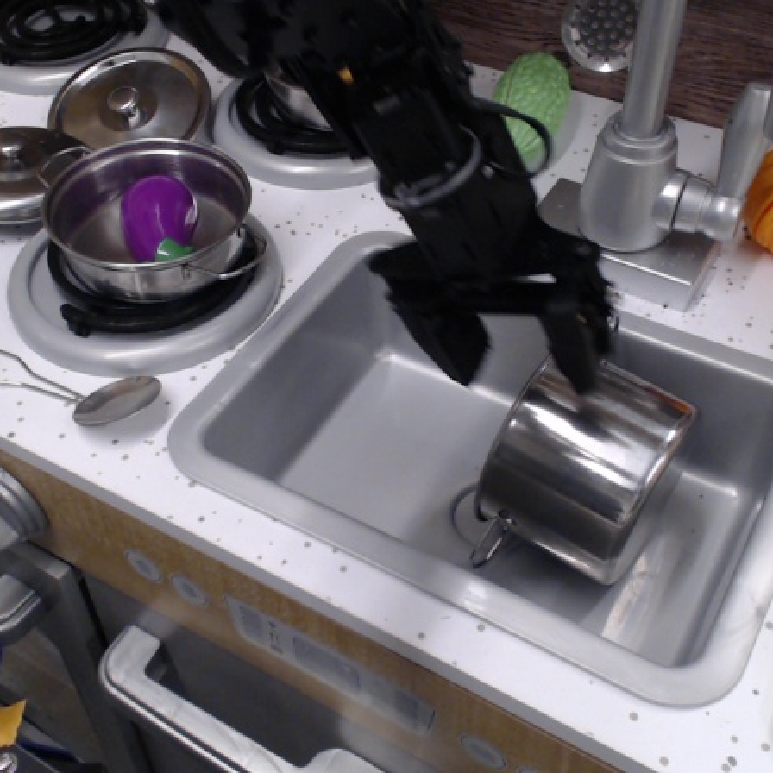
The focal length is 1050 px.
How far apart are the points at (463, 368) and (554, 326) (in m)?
0.07
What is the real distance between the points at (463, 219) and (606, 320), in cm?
8.1
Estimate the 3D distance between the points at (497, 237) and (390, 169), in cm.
5.1
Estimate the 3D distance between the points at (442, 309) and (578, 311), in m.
0.07
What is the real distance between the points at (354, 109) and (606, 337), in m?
0.14
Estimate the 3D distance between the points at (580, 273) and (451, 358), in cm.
7.6
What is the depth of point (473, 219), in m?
0.37
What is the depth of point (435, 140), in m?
0.35
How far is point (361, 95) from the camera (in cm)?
35.0
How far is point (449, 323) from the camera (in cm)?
43.9
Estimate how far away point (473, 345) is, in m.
0.45
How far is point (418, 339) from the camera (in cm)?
43.3
